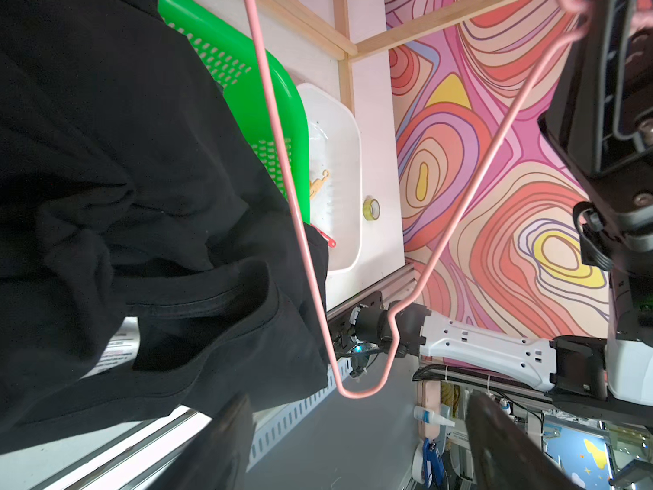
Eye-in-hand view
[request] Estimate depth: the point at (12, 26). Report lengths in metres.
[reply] 0.147 metres.
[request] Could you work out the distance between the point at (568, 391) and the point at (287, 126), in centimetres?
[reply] 49.5 centimetres.
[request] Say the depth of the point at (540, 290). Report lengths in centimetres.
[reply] 62.1 centimetres.
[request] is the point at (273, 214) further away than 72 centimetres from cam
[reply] No.
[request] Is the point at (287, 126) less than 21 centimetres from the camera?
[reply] No.
